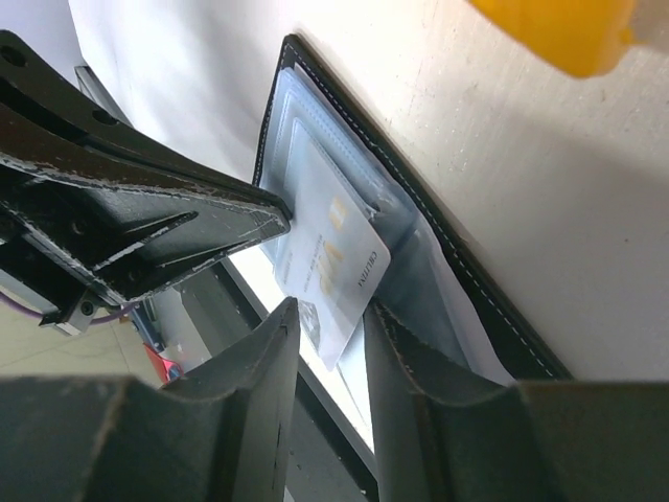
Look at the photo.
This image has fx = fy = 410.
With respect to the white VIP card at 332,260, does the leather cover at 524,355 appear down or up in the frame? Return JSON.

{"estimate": "down"}

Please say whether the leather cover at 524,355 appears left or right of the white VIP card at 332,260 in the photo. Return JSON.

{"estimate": "right"}

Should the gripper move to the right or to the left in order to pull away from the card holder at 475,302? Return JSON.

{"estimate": "left"}

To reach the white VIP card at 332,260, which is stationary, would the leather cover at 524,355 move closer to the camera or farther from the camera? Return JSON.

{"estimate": "farther"}

